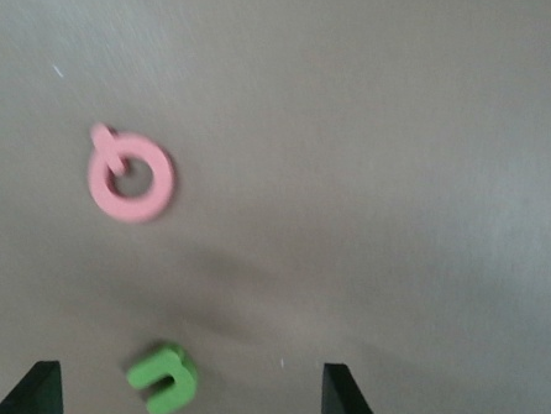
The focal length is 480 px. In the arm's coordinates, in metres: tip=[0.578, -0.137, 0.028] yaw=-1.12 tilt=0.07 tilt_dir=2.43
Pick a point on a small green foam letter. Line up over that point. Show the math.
Small green foam letter: pixel (169, 361)
Where the gripper would land: (201, 351)
Gap right in the image ≈ -0.013 m
Gap up in the image ≈ -0.001 m
Image right, in the arm's axes = (cos(yaw), sin(yaw)) = (cos(-1.12), sin(-1.12)) = (0.436, -0.900)
Image up, in the arm's axes = (-sin(yaw), cos(yaw)) = (0.900, 0.436)
Move = gap right * image right + gap up * image up = -0.013 * (0.436, -0.900) + (-0.001) * (0.900, 0.436) = (-0.007, 0.011) m
Goal = tip + move = (0.578, -0.137) + (-0.007, 0.011) = (0.571, -0.126) m
Length of the move = sqrt((-0.007)^2 + 0.011^2) = 0.013 m
Already lined up (within 0.02 m)? 0.013 < 0.02, so yes
